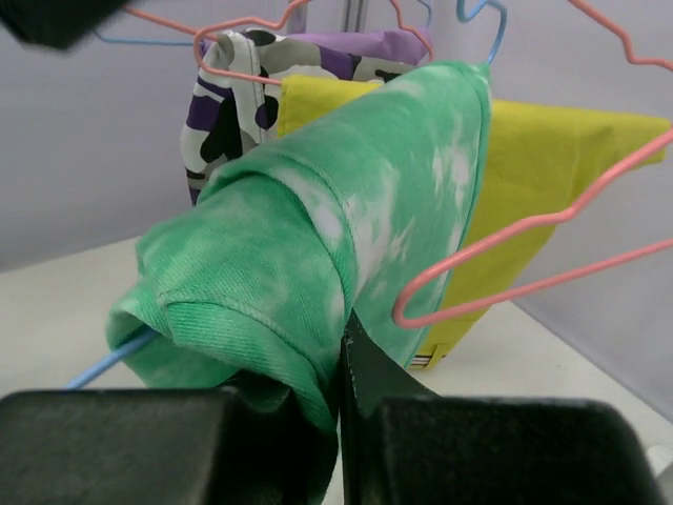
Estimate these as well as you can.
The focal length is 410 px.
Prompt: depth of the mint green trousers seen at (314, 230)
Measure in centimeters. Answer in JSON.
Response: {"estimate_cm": 11.0}

